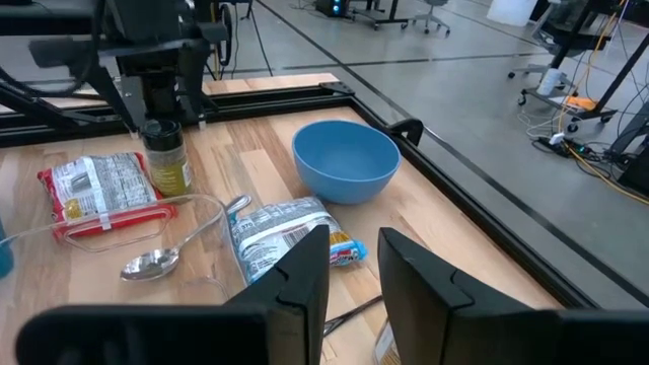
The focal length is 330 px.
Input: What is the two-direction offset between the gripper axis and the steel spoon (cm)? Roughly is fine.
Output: Move the gripper 19 cm left and 14 cm down.
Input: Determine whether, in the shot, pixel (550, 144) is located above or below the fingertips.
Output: In the shot, pixel (550, 144) is above the fingertips.
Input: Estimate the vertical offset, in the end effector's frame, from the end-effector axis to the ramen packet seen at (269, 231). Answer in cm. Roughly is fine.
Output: The gripper's vertical error to the ramen packet seen at (269, 231), expressed in its own frame, is 12 cm down.
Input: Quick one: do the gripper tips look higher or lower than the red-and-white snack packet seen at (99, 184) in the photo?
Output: The gripper tips are lower in the photo.
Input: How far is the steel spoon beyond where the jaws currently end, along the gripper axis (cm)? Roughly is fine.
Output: Around 19 cm forward.
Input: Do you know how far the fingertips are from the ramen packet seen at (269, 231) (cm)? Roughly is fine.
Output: 26 cm from the fingertips.
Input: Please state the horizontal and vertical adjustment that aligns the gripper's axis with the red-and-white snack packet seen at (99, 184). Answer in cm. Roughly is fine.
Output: In the end effector's frame, pointing the fingers straight at the red-and-white snack packet seen at (99, 184) calls for a shift of 28 cm left and 8 cm down.
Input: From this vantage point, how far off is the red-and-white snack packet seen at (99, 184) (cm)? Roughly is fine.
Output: Somewhere near 39 cm.
